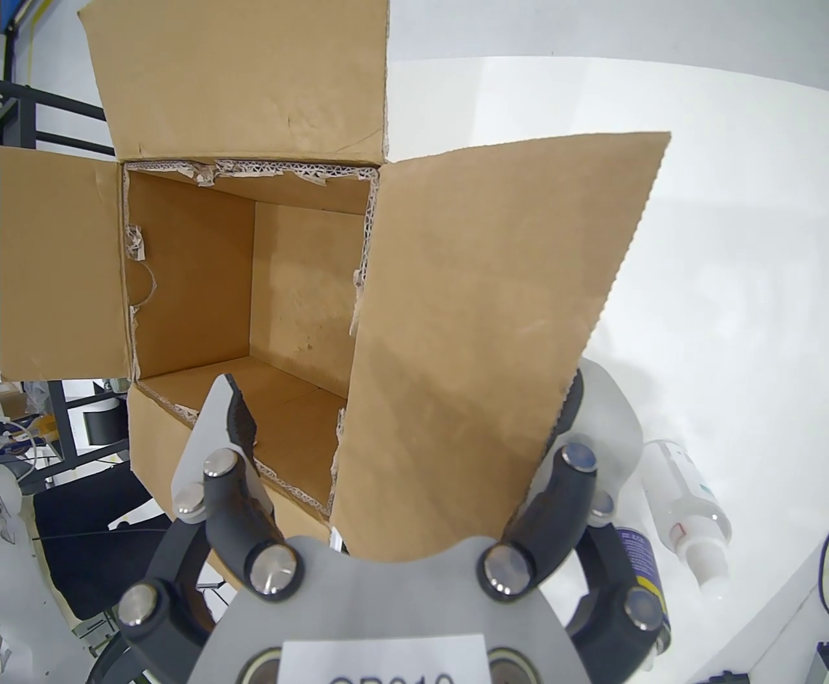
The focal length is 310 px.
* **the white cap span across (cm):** 1.7
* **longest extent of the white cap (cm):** 2.7
